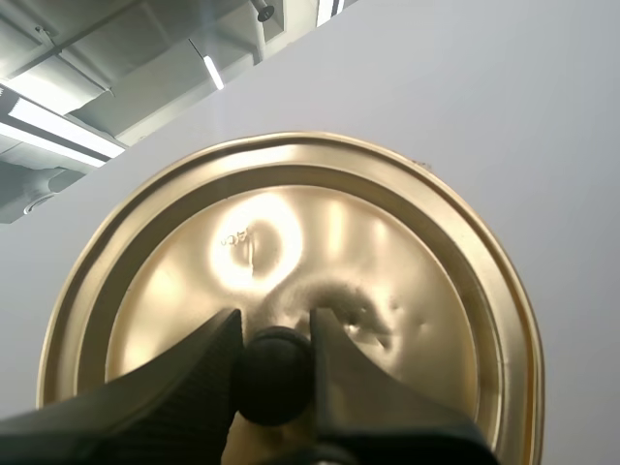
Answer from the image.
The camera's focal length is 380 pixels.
### Camera distance of the point at (538, 92) (millimetres)?
260

### Which is farther from the spot the photo was taken from, the point at (144, 115) or the point at (27, 258)?
point at (144, 115)

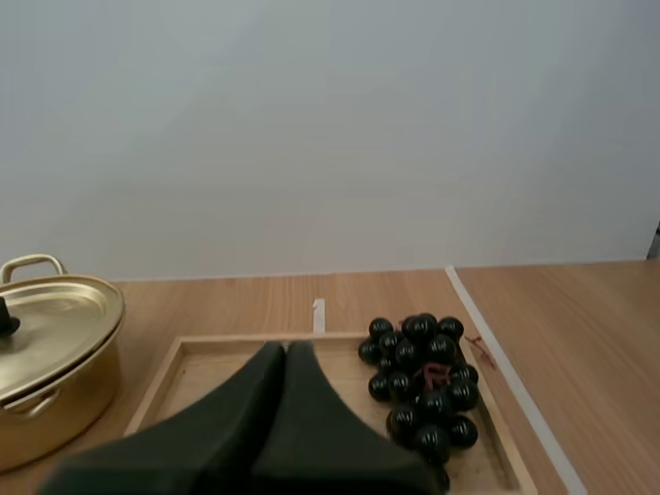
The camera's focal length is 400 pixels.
### Camera distance of the point at (339, 87) (millimetres)?
407

### Which is farther from the spot the photo was taken from, the point at (601, 310) or the pot at (51, 351)?
point at (601, 310)

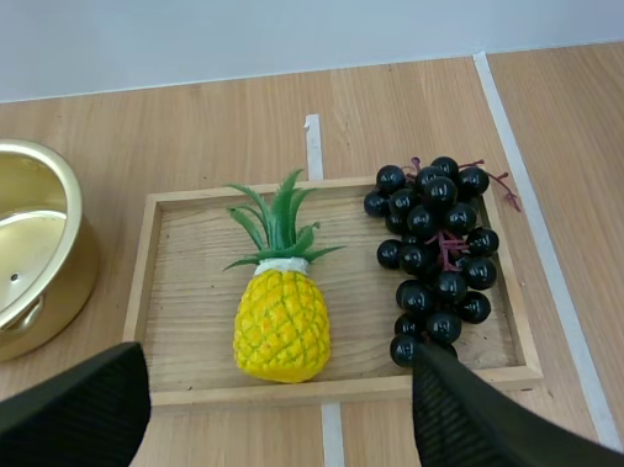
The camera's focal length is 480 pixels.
### Camera distance of the gold pot at (1, 249) (millimetres)?
385

### Which is farther from the spot the photo was taken from, the wooden tray at (184, 292) or the yellow pineapple at (283, 311)?
wooden tray

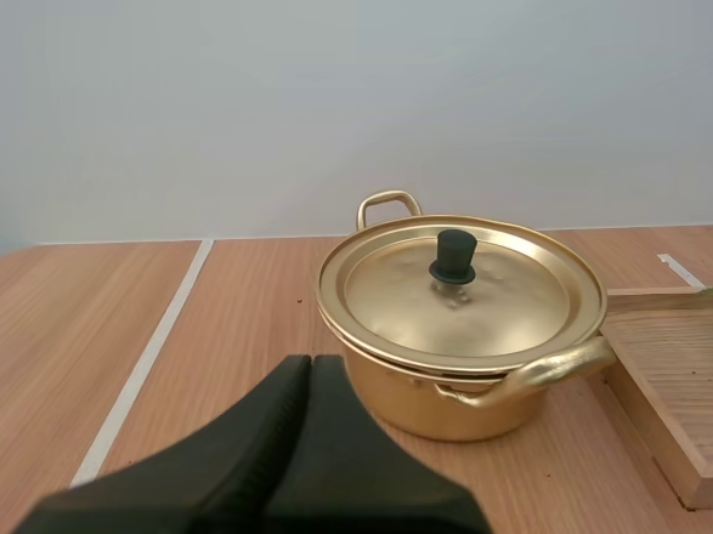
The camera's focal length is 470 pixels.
### Camera distance of the black knob at (456, 257) (millimetres)?
271

### Which is farther from the spot the photo was taken from, the table at (66, 334) or the pot at (448, 399)?
table

